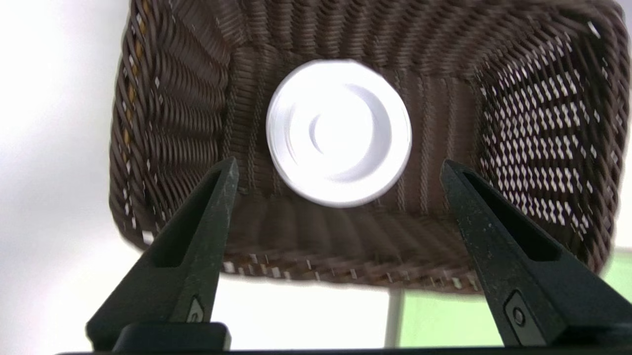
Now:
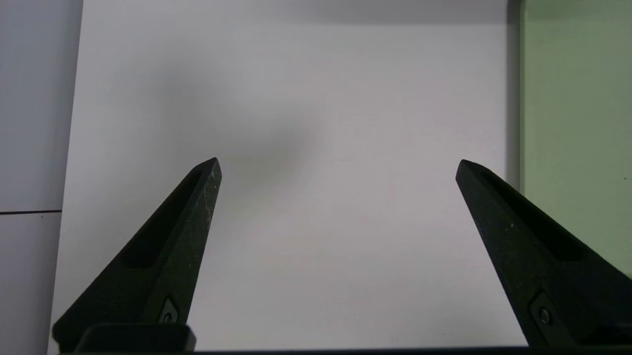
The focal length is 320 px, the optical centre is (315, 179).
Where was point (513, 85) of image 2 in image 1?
[391, 332]
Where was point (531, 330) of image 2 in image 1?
on the gripper
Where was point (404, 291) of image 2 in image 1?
out of view
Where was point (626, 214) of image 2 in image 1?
out of view
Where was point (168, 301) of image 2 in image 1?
on the gripper
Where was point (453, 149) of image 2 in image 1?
out of view
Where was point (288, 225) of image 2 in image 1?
out of view
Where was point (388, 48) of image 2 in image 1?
[268, 282]
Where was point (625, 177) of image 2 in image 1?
out of view
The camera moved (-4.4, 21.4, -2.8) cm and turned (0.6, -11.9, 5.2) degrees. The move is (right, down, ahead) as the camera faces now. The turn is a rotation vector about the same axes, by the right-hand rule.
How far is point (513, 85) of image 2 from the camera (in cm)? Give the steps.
In image 1: (391, 332)
Lens distortion: small
With the camera's turn undone = (391, 332) rotated by (-0.6, 11.9, -5.2) degrees = (482, 337)
Disparity in y = 337 − 85 = 252 px
Pixels from centre = 337 − 179 = 158 px
Depth = (focal length × move down − pixels from centre × move ahead) ÷ disparity = (320 × 21.4 − 158 × (-2.8)) ÷ 252 = (6848 − (-442.4)) ÷ 252 = 7290.4 ÷ 252 = 28.9 cm
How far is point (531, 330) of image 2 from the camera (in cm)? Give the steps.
In image 1: it moves with the camera, so can't triangulate
Estimated depth ≈ 8.3 cm
